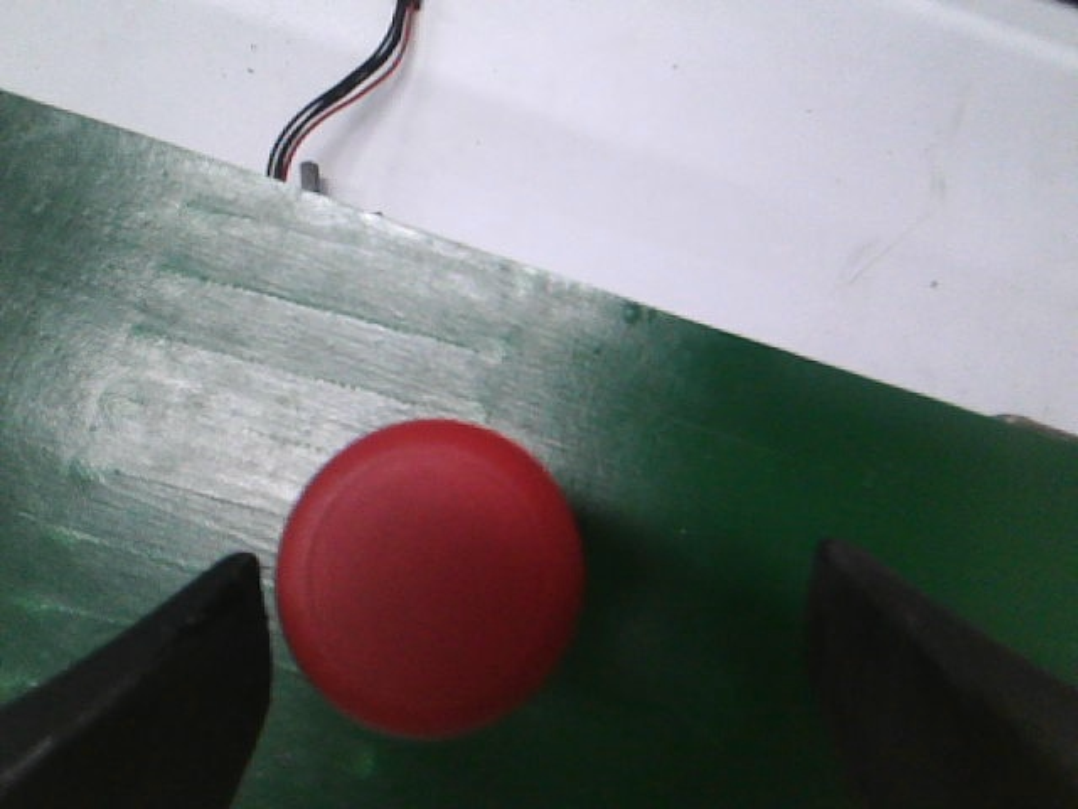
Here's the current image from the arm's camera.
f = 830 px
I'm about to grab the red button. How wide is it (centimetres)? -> 4.1 cm.
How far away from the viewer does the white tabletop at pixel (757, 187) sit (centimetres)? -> 27.0 cm.
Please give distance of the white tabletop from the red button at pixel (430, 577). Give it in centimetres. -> 20.3 cm.
